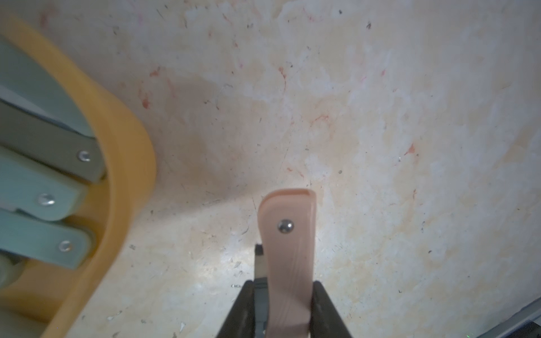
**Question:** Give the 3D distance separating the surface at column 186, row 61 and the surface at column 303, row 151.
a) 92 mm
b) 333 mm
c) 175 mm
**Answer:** a

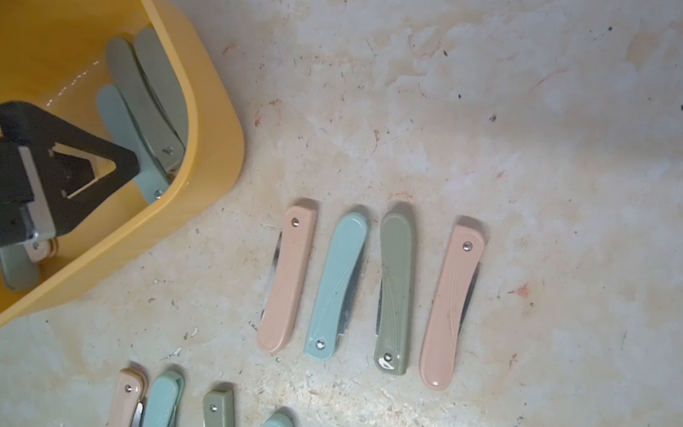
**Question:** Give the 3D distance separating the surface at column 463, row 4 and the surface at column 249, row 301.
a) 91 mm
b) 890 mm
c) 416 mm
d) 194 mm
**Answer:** d

